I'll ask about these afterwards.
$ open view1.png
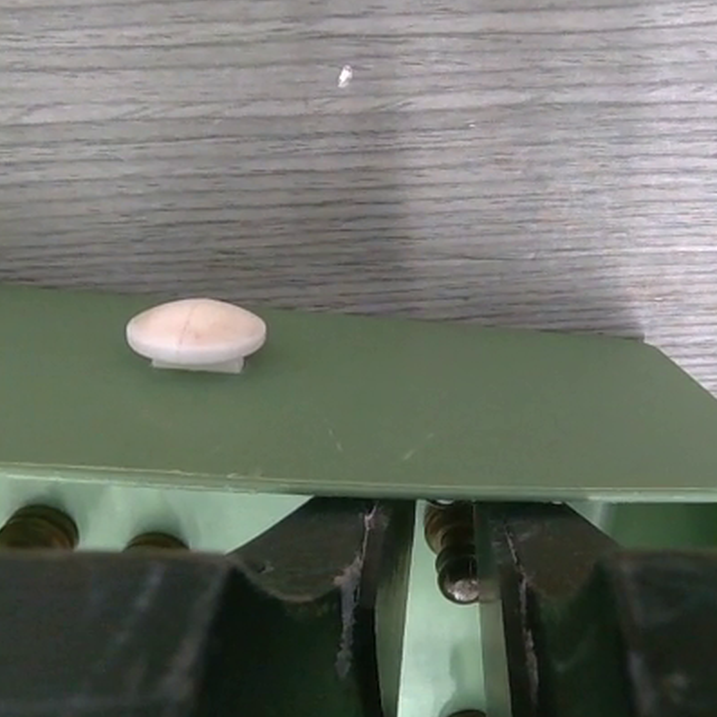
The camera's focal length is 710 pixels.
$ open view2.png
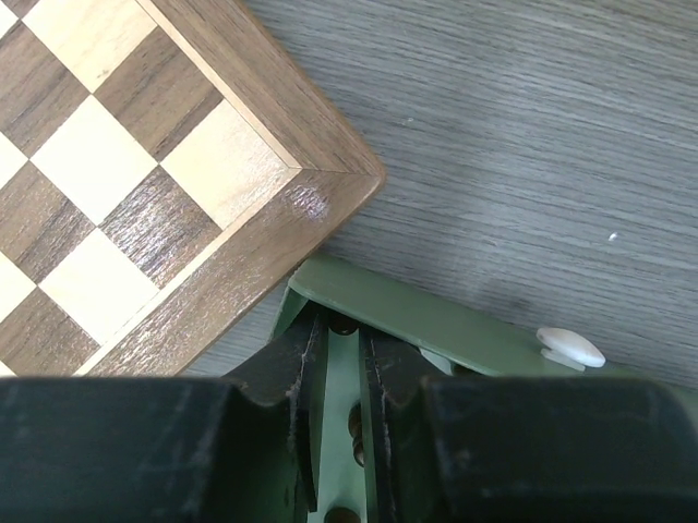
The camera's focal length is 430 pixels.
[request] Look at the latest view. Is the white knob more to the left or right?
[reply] right
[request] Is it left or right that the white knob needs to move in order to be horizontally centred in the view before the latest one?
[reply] right
